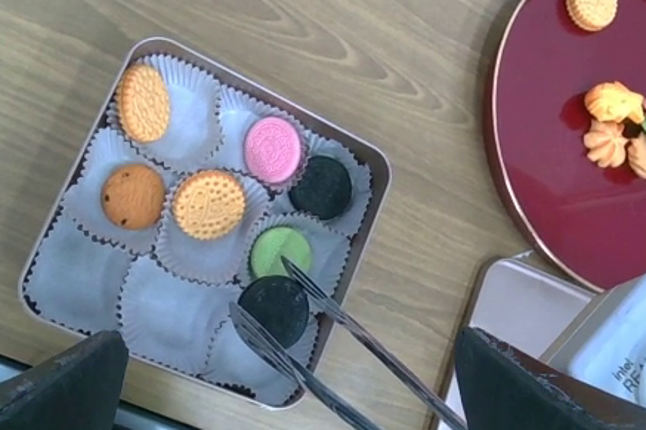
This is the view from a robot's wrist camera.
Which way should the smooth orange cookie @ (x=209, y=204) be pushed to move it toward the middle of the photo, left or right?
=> right
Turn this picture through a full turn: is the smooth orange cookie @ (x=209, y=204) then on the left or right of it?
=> left
